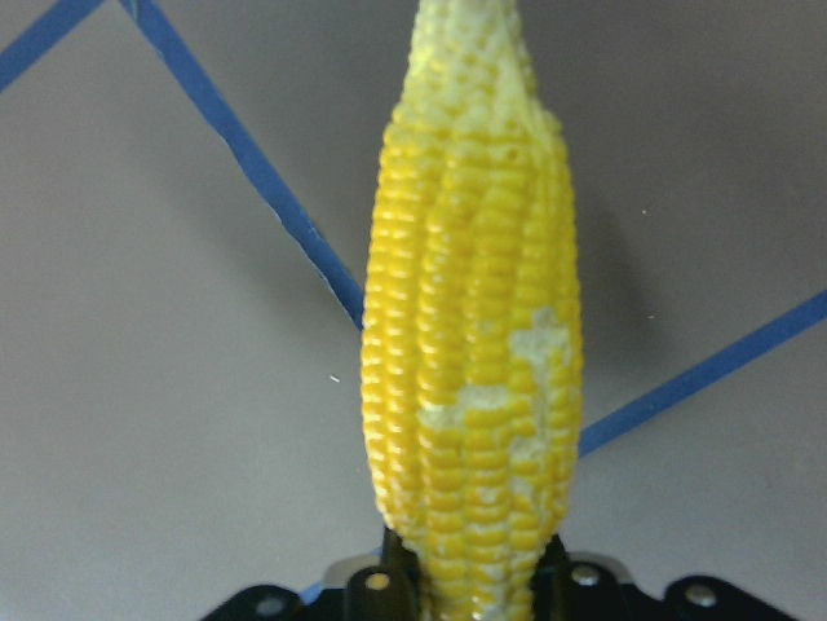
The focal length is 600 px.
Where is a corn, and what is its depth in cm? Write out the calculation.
Location: (472, 361)
Edge pixels: (366, 310), (578, 310)
Apparent span = 578 - 366 = 212 px
Actual span ~ 4.4 cm
Distance = focal length * actual span / apparent span = 600 * 4.4 / 212 = 12.5 cm
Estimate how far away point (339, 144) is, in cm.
20.1
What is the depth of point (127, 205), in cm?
20.8
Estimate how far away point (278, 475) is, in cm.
23.1
